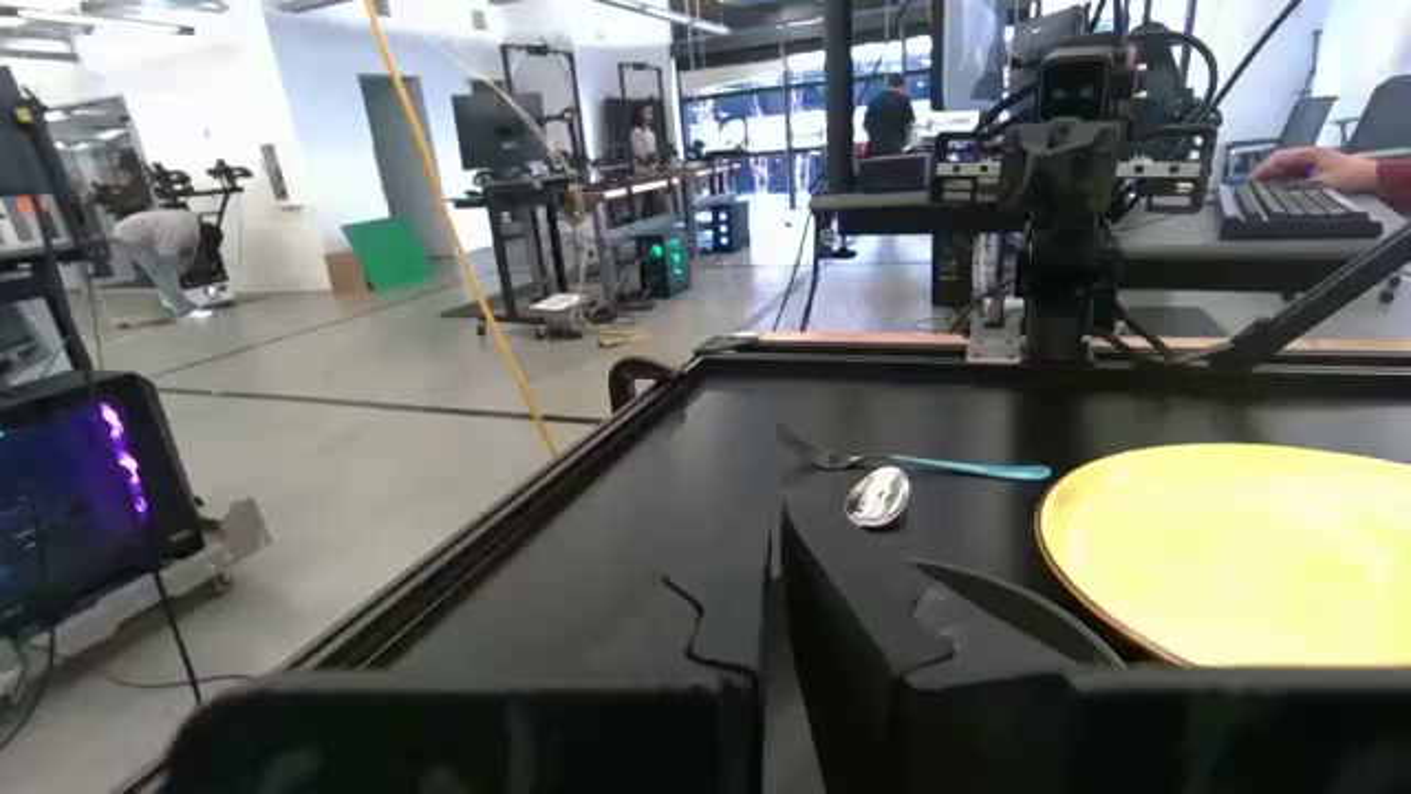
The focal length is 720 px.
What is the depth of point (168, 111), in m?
5.324
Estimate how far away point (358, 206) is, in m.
5.865
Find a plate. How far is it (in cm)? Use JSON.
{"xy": [1226, 548], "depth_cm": 39.0}
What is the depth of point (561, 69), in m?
4.822
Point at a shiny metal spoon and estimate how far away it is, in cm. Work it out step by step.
Location: (874, 506)
Edges: (862, 480), (899, 518)
Size in pixels = √((899 - 862)² + (518 - 480)²) = 53 px
Actual size ≈ 3.6 cm
Distance from the camera = focal length · actual size / size in pixels = 720 · 3.6 / 53 = 48.9 cm
